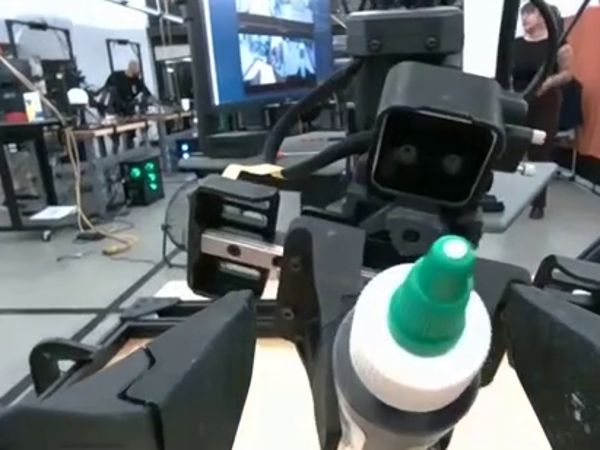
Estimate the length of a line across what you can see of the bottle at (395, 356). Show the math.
Actual size: about 3.7 cm
Edges: (333, 362), (488, 349)
Size in pixels = sqrt((488 - 333)^2 + (362 - 349)^2) = 156 px
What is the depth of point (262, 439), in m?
0.421
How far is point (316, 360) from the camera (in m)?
0.152
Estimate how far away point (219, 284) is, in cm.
21.7
